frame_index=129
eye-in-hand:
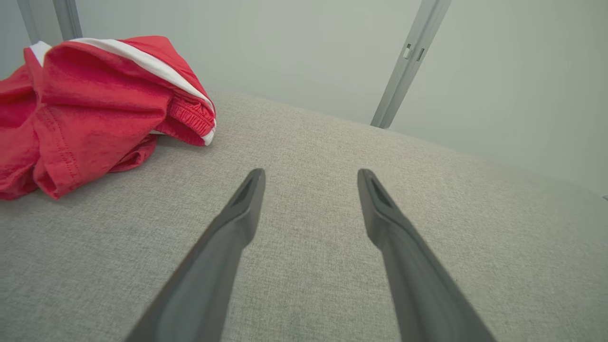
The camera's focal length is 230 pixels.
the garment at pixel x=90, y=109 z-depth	18.4 cm.
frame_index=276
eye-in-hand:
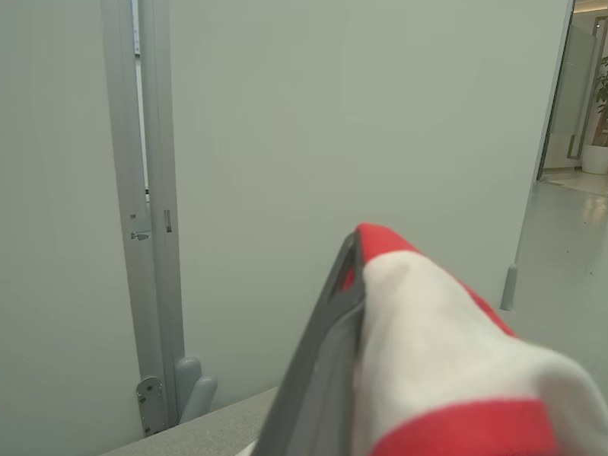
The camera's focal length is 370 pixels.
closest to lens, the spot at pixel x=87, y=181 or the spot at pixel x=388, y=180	The spot at pixel x=87, y=181.
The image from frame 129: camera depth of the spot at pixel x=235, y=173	25.3 cm.
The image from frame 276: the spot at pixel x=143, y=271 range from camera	57.4 cm.
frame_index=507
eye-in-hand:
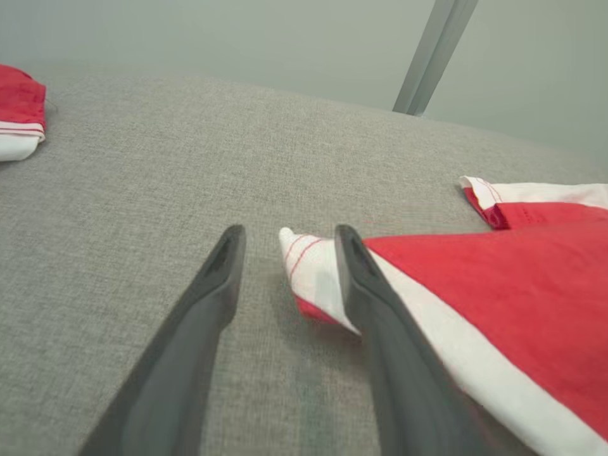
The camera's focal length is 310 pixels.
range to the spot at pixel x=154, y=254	14.9 cm.
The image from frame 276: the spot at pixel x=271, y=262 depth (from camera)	68.0 cm.
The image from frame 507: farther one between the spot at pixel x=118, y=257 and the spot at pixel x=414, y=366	The spot at pixel x=118, y=257.
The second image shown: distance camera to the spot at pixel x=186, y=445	36.2 cm.
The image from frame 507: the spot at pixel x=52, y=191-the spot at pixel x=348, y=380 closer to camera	The spot at pixel x=348, y=380.
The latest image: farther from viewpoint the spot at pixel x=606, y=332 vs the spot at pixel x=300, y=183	The spot at pixel x=300, y=183.
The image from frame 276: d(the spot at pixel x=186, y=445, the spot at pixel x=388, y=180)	57.5 cm.
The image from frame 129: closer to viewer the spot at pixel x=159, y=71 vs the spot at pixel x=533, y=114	The spot at pixel x=159, y=71.
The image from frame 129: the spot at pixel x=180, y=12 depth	63.2 cm.
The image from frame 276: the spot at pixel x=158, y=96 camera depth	52.1 cm.
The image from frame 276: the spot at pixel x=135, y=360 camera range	60.4 cm.
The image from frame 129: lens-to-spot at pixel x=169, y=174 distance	23.4 cm.
